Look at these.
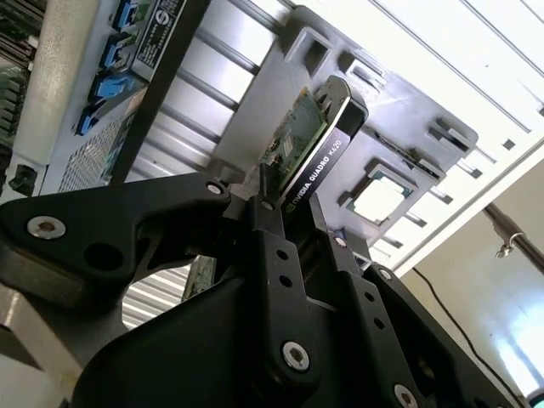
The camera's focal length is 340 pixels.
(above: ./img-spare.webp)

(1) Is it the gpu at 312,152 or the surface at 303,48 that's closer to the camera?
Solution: The gpu at 312,152.
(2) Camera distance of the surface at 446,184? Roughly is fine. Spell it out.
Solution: Thirty-six centimetres.
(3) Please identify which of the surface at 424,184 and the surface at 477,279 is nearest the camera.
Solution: The surface at 424,184.
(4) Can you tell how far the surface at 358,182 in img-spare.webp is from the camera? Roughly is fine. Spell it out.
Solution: Thirty-five centimetres.
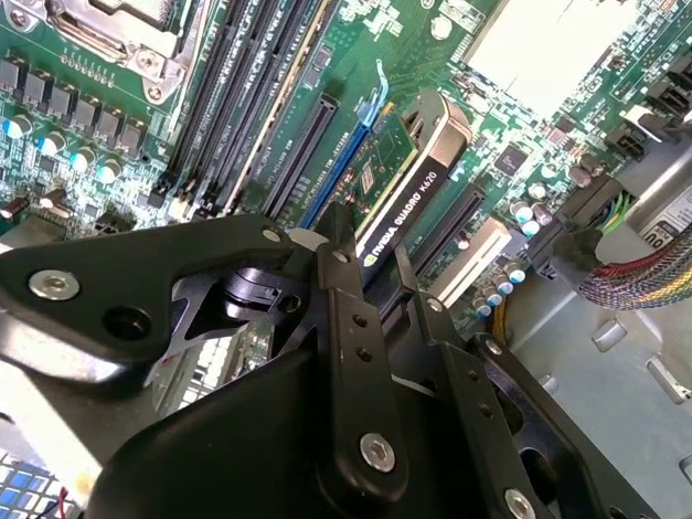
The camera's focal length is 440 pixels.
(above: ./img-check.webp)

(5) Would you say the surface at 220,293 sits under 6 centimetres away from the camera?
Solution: No.
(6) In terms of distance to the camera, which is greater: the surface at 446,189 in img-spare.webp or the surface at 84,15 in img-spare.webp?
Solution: The surface at 446,189 in img-spare.webp.
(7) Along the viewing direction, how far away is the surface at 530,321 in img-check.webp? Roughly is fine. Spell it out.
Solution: Twenty-three centimetres.
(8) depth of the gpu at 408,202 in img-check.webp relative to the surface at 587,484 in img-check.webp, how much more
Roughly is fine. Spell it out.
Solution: Five centimetres.
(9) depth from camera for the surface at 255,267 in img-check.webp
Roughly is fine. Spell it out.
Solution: Ten centimetres.
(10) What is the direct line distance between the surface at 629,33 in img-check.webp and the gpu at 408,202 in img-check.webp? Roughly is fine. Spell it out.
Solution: Thirteen centimetres.
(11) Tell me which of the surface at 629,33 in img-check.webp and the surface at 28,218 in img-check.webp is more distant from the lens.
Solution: The surface at 28,218 in img-check.webp.
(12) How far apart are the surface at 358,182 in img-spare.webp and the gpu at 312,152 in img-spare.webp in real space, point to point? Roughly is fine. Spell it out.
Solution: Twenty-four centimetres.
